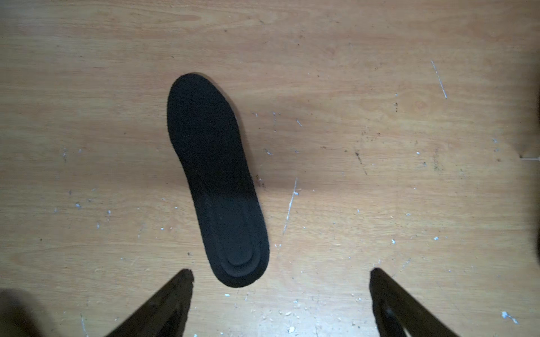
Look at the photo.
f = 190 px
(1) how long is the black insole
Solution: 24.1 cm
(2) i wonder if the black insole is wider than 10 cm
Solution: no
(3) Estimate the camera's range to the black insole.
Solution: 21.2 cm
